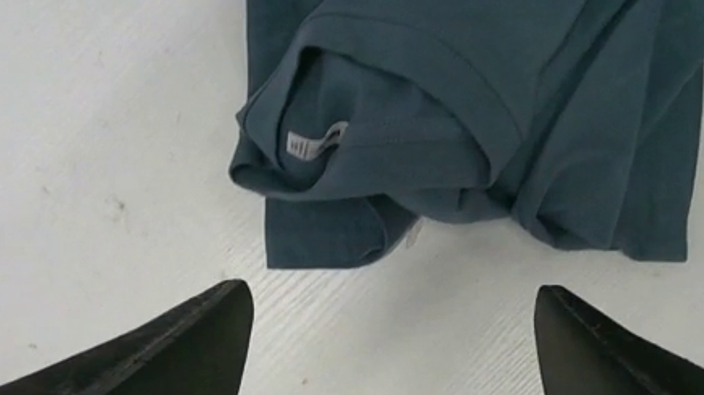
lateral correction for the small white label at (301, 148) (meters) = left 0.05
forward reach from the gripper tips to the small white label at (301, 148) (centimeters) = 14
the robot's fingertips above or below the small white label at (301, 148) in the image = below
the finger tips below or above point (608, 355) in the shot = above
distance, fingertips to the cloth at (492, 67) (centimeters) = 16
